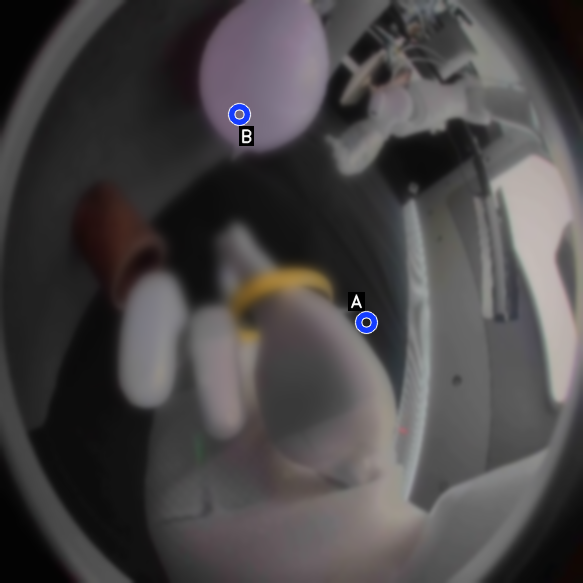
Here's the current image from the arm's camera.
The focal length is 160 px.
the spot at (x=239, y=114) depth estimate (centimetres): 14
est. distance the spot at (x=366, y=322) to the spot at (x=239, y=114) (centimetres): 113
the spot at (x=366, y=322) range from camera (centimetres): 104
